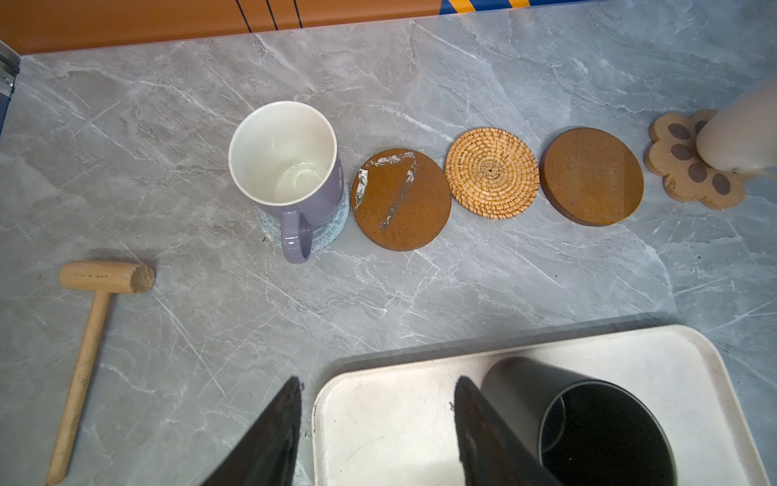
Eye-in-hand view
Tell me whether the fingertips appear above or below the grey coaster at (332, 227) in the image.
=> Below
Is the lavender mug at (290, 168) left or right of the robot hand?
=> Left
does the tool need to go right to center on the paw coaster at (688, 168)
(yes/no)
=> Yes
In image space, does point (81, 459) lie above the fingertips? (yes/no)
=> No
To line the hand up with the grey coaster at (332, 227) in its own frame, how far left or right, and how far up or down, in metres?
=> 0.052 m left, 0.034 m down
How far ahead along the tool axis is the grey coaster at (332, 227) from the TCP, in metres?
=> About 0.203 m
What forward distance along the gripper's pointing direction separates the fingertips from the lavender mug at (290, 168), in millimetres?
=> About 240 mm
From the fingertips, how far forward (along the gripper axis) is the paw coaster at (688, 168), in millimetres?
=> About 247 mm
